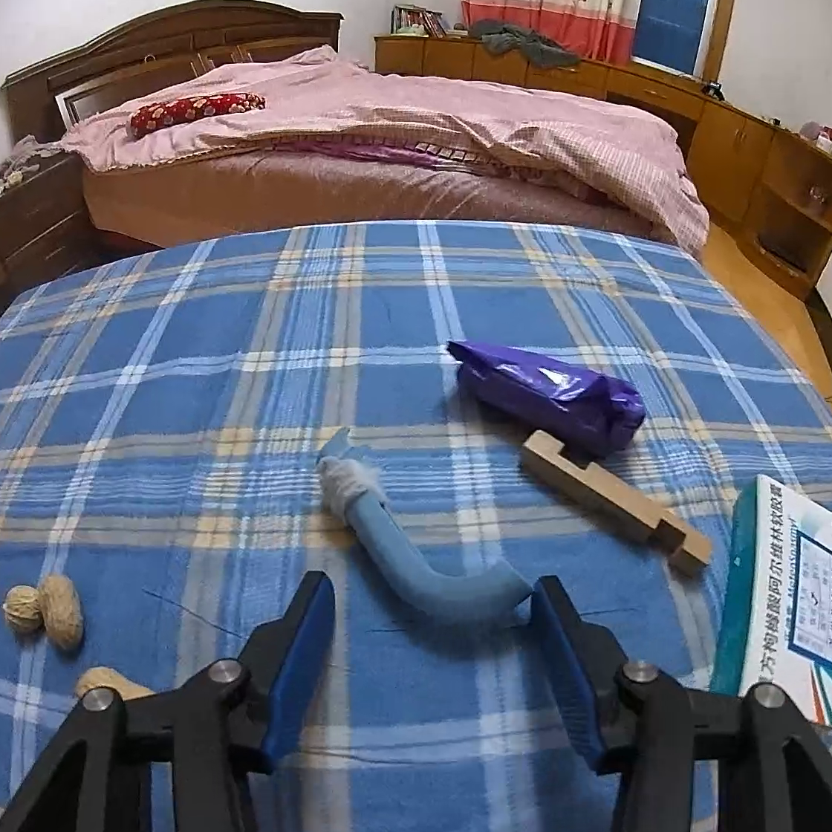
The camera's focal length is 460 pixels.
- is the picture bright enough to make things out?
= yes, it's well lit
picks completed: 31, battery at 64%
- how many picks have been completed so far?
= 31 picks have been completed so far.
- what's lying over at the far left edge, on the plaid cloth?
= a peanut in its shell
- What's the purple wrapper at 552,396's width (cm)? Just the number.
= 2.6
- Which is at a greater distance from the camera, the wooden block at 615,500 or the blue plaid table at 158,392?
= blue plaid table
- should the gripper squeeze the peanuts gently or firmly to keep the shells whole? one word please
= gently
